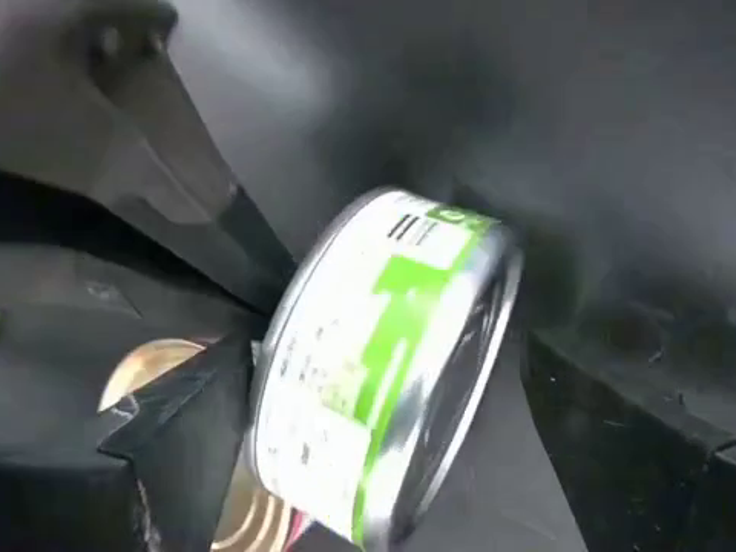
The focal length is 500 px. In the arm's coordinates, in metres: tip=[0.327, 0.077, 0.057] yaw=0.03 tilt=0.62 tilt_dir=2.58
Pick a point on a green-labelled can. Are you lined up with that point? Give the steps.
Green-labelled can: at (385, 368)
Going straight down, the gripper lands at: (400, 358)
Offset right in the image ≈ 0.002 m
Offset up in the image ≈ 0.000 m
Image right, in the arm's axes = (cos(yaw), sin(yaw)) = (cos(0.03), sin(0.03)) = (1.000, 0.030)
Image up, in the arm's axes = (-sin(yaw), cos(yaw)) = (-0.030, 1.000)
Move = offset right × image right + offset up × image up = 0.002 × (1.000, 0.030) + 0.000 × (-0.030, 1.000) = (0.002, 0.000) m
Goal = tip + move = (0.327, 0.077) + (0.002, 0.000) = (0.329, 0.077) m
Distance to move = √(0.002² + 0.000²) = 0.002 m
Lined up (within 0.02 m)? 0.002 < 0.02, so yes
